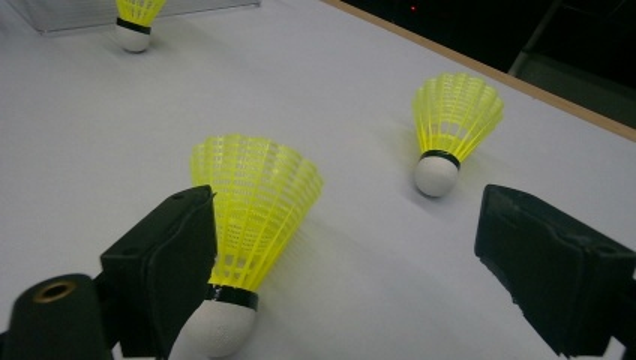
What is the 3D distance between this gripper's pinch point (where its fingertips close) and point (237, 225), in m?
0.04

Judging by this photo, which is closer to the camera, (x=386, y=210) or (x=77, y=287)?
(x=77, y=287)

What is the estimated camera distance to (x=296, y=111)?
264 millimetres

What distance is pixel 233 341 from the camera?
0.12 m

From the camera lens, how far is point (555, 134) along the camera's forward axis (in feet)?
1.01

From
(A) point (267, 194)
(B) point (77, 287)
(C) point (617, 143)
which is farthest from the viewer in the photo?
(C) point (617, 143)

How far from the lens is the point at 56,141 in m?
0.20

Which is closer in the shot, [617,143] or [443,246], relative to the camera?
[443,246]

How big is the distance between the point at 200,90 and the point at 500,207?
0.24 m

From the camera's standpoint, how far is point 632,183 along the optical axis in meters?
0.27

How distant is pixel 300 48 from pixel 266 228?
0.28m

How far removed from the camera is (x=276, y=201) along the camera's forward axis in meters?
0.14

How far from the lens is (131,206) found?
174mm

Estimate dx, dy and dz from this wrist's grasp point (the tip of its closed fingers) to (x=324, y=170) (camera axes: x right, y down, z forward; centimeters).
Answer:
(-0.4, -1.3, 10.7)

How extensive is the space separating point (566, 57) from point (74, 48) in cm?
164.5

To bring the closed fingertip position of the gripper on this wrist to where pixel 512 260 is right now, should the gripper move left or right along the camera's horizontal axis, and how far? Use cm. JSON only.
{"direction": "right", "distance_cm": 4.0}

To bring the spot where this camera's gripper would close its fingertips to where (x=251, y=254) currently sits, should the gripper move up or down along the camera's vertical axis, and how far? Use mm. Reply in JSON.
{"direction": "down", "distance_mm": 23}

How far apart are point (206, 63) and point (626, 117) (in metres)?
1.62

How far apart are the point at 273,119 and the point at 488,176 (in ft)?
0.55

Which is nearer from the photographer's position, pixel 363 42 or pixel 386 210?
pixel 386 210

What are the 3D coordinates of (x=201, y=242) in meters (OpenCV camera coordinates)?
(-0.028, 0.015, 0.079)

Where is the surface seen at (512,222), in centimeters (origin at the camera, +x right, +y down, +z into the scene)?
(4.9, 1.1, 8.1)

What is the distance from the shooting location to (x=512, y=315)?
0.16m

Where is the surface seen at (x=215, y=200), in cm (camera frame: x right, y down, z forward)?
(-4.0, 0.8, 12.9)

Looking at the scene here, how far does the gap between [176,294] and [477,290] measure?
15.9cm

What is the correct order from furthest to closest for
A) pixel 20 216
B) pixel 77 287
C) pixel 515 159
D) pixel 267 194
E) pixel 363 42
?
1. pixel 363 42
2. pixel 515 159
3. pixel 20 216
4. pixel 267 194
5. pixel 77 287

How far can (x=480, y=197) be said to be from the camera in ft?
0.74
